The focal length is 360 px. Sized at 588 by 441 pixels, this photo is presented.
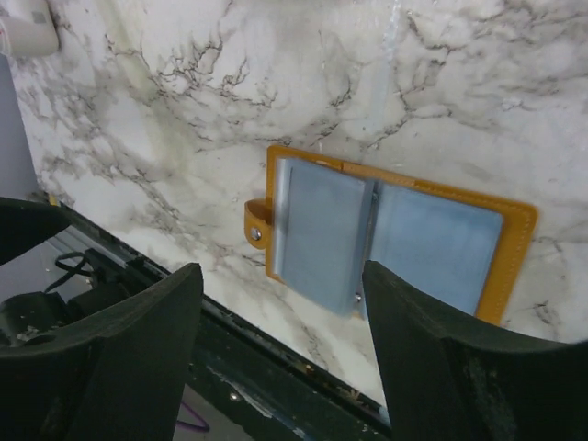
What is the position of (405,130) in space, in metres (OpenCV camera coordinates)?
(0.057, -0.048, 0.188)

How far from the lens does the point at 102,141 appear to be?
38.0 centimetres

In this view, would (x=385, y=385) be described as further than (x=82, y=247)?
No

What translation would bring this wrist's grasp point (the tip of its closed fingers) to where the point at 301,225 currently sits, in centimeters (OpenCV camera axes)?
(1.0, -1.8, 8.8)

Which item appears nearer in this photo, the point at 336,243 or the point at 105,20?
the point at 336,243

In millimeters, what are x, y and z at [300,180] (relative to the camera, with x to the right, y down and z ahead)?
(3, -26, 226)

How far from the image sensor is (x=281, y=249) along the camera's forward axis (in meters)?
0.26

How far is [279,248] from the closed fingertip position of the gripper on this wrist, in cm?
11.0

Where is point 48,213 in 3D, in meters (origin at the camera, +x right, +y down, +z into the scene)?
(-0.143, -0.005, 0.205)

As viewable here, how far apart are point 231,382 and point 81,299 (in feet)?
0.64

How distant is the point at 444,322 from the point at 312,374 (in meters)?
0.25

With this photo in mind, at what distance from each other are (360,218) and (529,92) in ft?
0.33

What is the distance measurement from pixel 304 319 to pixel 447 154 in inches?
6.49

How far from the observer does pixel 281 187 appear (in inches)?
9.37

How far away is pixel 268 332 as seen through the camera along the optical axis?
1.028 ft

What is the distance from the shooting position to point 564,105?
0.15 metres

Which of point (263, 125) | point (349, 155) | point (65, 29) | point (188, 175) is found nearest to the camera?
point (349, 155)

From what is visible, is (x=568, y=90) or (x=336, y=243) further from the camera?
(x=336, y=243)

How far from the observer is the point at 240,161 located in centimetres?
26.8

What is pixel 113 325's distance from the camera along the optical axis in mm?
83

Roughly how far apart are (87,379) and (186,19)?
25.9 cm

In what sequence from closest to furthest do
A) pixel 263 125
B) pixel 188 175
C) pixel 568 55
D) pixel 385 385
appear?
pixel 385 385, pixel 568 55, pixel 263 125, pixel 188 175

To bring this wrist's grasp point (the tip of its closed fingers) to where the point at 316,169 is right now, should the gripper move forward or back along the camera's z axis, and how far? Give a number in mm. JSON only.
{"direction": "forward", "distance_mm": 68}

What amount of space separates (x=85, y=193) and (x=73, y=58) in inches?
6.29

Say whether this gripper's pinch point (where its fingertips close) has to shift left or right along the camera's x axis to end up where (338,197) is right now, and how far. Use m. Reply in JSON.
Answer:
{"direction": "right", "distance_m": 0.031}

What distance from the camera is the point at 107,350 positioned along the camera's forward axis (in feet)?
0.24

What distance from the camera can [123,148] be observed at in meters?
0.36
